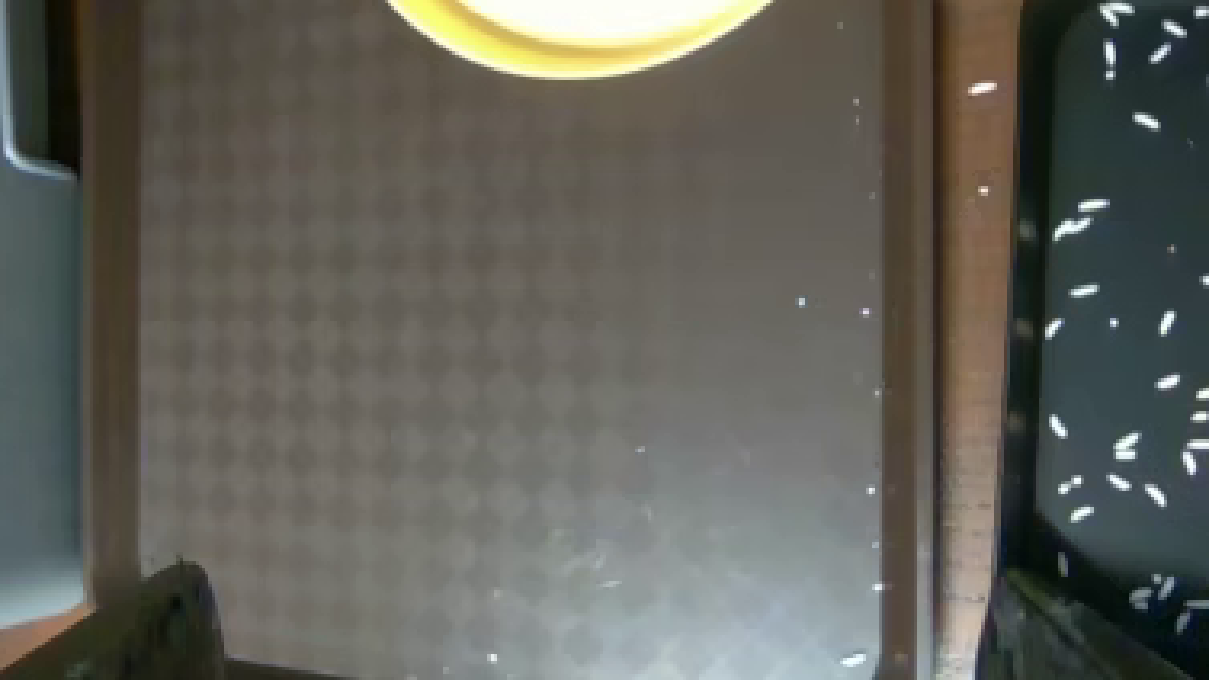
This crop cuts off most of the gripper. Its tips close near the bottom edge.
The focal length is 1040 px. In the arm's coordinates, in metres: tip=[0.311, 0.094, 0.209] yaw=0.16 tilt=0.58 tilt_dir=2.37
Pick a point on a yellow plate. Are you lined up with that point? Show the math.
Yellow plate: pixel (527, 56)
Where the gripper would land: (866, 425)
Offset right in the image ≈ -0.102 m
Offset up in the image ≈ 0.112 m
Image right, in the arm's axes = (cos(yaw), sin(yaw)) = (cos(0.16), sin(0.16)) = (0.987, 0.159)
Image up, in the arm's axes = (-sin(yaw), cos(yaw)) = (-0.159, 0.987)
Move = offset right × image right + offset up × image up = -0.102 × (0.987, 0.159) + 0.112 × (-0.159, 0.987) = (-0.118, 0.094) m
Target = tip + move = (0.311, 0.094) + (-0.118, 0.094) = (0.193, 0.188) m
Length of the move = √((-0.118)² + 0.094²) = 0.151 m
Lined up (within 0.02 m)? 0.151 ≥ 0.02, so no
